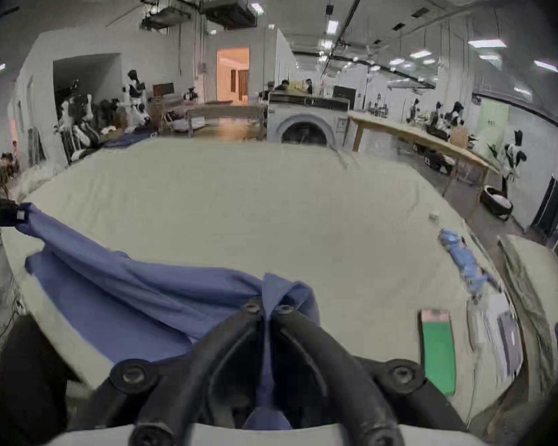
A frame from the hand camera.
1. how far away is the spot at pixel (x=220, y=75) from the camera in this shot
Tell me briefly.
From the lens, the spot at pixel (x=220, y=75) is about 490.4 centimetres away.
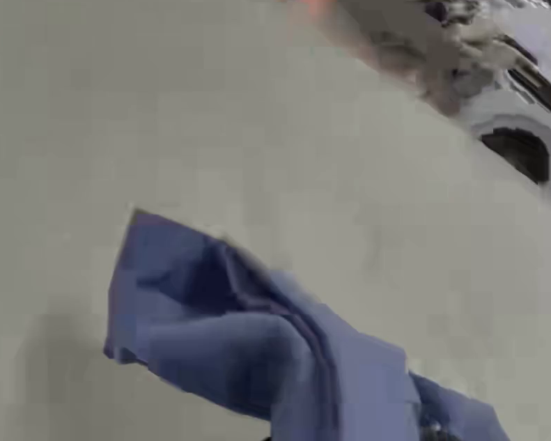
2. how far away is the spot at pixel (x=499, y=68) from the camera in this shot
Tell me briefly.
From the lens, the spot at pixel (x=499, y=68) is about 120.5 centimetres away.
